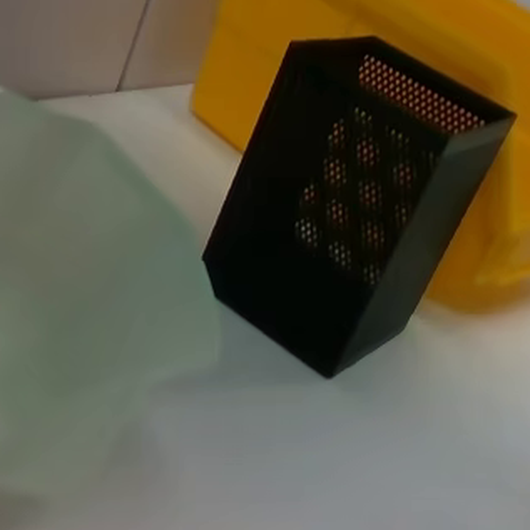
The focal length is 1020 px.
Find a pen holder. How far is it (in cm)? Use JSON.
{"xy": [372, 151], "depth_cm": 36.3}
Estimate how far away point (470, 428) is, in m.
0.396
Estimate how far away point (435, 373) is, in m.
0.423
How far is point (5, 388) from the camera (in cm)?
31.2
